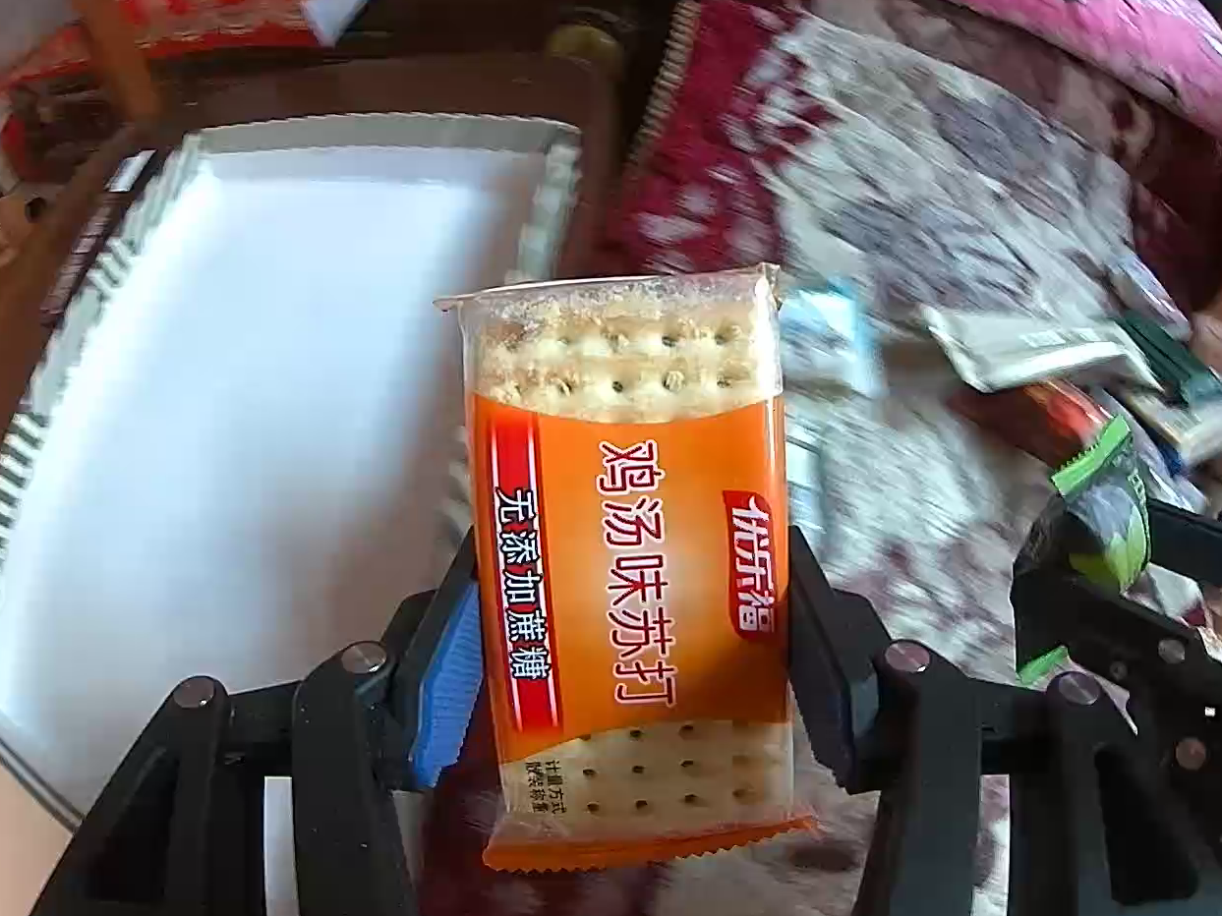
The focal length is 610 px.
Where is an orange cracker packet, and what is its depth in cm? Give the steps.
Location: (624, 405)
Edge pixels: (479, 582), (785, 558)
Size in pixels = √((785 - 479)² + (582 - 558)²) = 307 px
Physical size ≈ 5.2 cm
Distance = focal length × physical size / size in pixels = 610 × 5.2 / 307 = 10.3 cm
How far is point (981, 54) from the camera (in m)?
0.37
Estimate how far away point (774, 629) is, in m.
0.10
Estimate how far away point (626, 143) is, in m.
0.36
